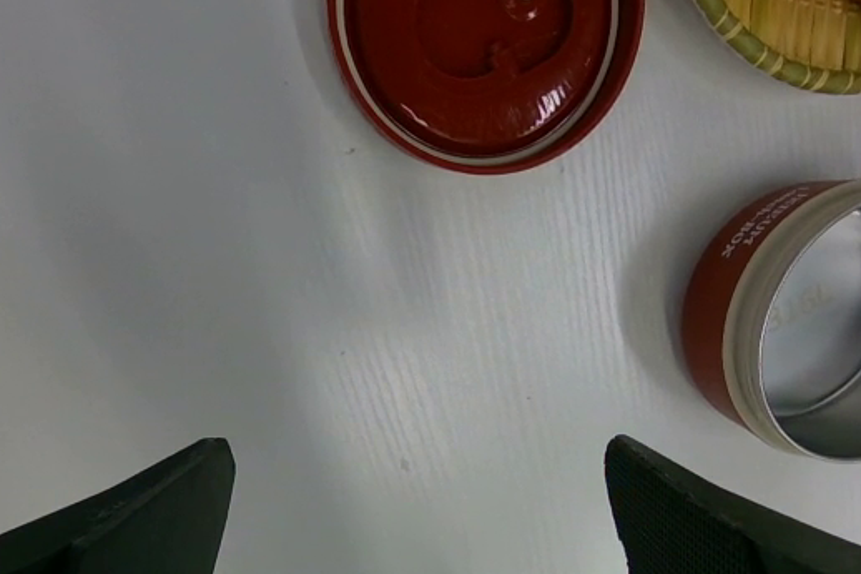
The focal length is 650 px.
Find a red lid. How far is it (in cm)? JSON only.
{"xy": [487, 70], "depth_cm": 24.7}
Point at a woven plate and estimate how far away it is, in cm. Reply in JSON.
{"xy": [808, 37], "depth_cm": 25.4}
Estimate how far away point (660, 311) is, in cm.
29.2
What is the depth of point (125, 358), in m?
0.26
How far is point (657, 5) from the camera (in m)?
0.26
